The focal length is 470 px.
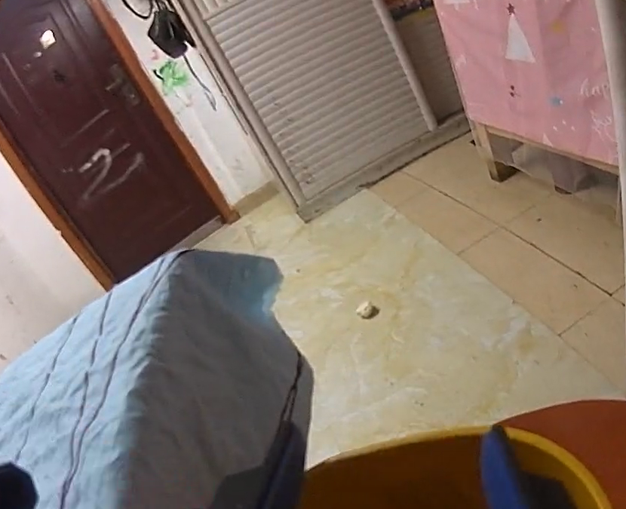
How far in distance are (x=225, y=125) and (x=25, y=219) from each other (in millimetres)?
1281

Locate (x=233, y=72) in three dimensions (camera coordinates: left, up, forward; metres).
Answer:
(0.348, 0.760, 1.813)

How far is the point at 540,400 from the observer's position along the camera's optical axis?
0.876 m

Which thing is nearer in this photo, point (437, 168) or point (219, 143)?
point (437, 168)

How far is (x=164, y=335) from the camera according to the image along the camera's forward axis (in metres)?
0.261

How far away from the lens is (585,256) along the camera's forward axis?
114.5 cm

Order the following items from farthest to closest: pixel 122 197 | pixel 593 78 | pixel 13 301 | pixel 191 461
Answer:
1. pixel 122 197
2. pixel 13 301
3. pixel 593 78
4. pixel 191 461

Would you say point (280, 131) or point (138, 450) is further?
point (280, 131)

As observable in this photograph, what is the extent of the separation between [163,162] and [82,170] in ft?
1.579

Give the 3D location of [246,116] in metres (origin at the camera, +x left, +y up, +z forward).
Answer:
(0.292, 0.584, 1.895)

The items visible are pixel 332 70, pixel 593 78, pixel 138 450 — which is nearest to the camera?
pixel 138 450

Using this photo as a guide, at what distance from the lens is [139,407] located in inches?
8.26

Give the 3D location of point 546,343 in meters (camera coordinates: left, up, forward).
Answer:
(-0.553, -0.202, 0.992)

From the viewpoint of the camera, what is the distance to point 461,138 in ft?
6.944

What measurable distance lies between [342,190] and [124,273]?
4.722ft

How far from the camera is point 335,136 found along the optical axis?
2.041 meters

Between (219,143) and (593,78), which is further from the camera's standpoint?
(219,143)

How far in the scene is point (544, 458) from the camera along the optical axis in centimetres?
19.5

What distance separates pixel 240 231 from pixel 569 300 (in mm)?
1793

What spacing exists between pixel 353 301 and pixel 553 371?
2.346ft

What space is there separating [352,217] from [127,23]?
5.297ft

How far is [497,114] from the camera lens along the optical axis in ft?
4.529

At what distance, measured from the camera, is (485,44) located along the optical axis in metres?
1.257
